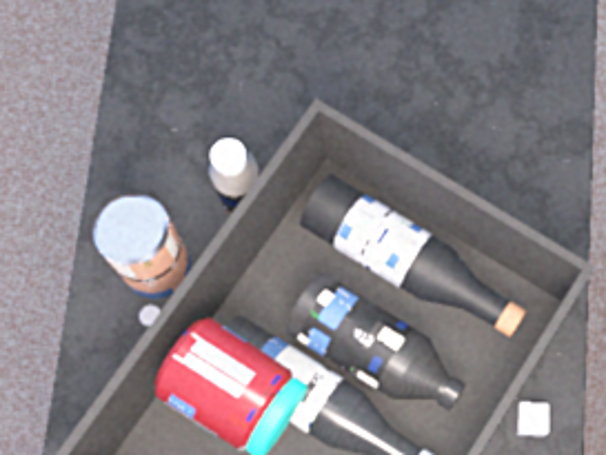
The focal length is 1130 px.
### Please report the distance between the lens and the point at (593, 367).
It's roughly 1.924 m from the lens.

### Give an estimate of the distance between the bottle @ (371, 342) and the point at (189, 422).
Approximately 0.196 m.

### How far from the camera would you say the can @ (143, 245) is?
The camera is 1.023 m from the can @ (143, 245).

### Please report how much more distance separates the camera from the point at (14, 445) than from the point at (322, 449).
Roughly 0.896 m farther from the camera.

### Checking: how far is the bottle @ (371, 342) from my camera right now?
Depth: 1.031 m.

